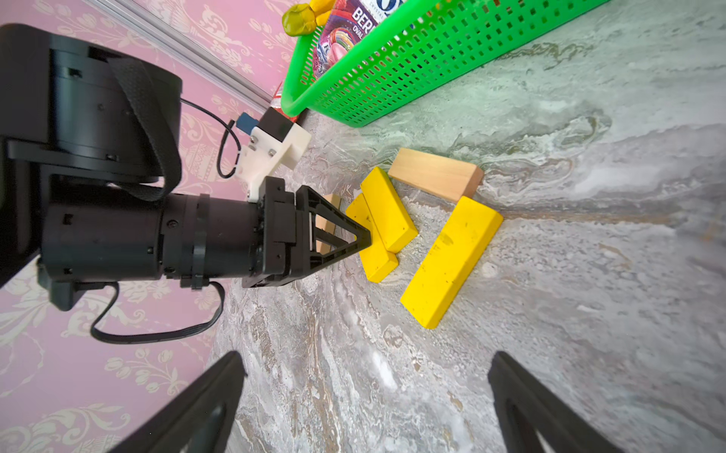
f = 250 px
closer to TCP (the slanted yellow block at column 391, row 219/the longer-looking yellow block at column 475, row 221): the longer-looking yellow block
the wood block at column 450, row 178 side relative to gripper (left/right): right
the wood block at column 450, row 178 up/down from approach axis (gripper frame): up by 26 mm
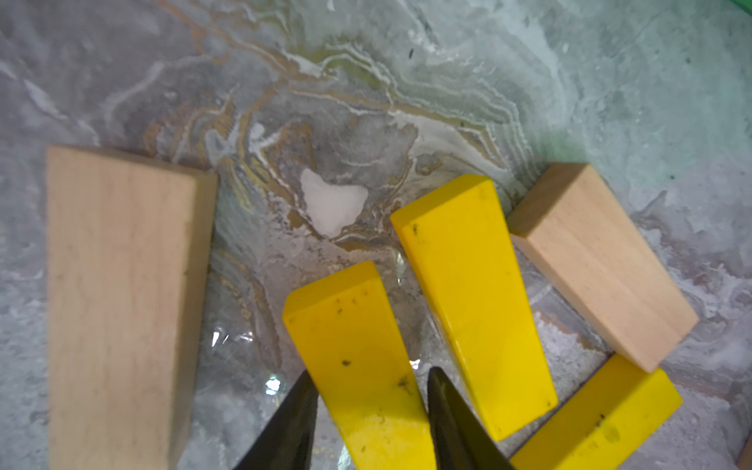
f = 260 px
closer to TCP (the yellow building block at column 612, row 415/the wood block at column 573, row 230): the wood block
